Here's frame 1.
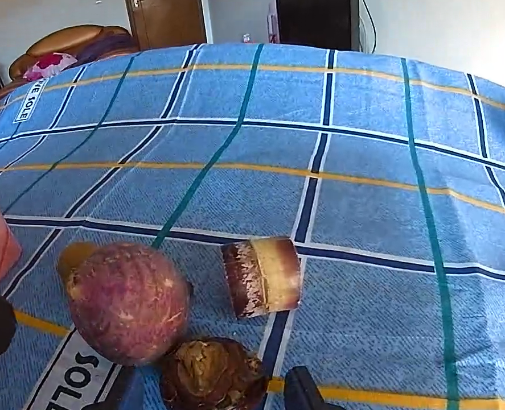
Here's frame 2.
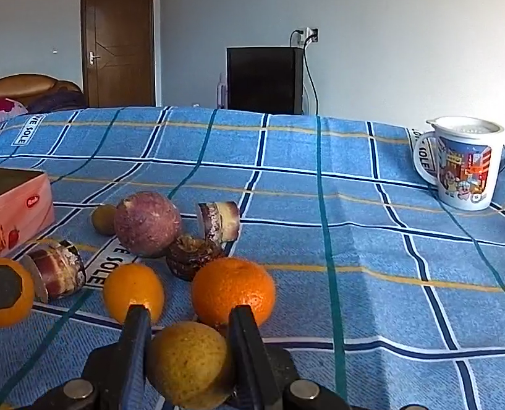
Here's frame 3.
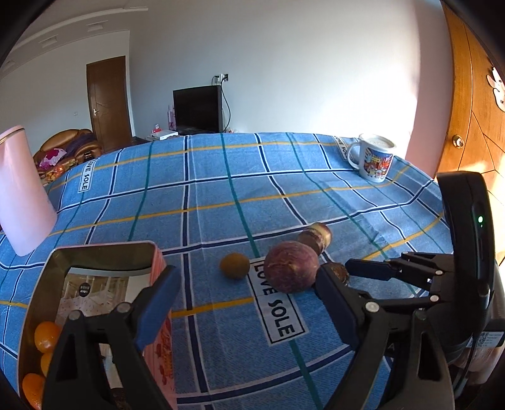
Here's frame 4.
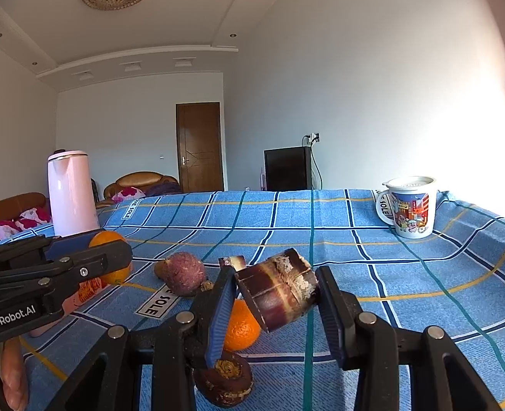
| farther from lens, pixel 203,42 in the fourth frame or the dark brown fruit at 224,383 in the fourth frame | pixel 203,42 in the fourth frame |
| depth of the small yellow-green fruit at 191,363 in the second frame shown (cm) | 9.1 |
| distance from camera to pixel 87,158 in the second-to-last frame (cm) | 210.3 |
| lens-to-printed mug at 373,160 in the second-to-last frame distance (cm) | 34.8 |
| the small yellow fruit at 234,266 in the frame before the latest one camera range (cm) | 17.6 |
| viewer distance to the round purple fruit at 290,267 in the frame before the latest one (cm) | 14.4 |
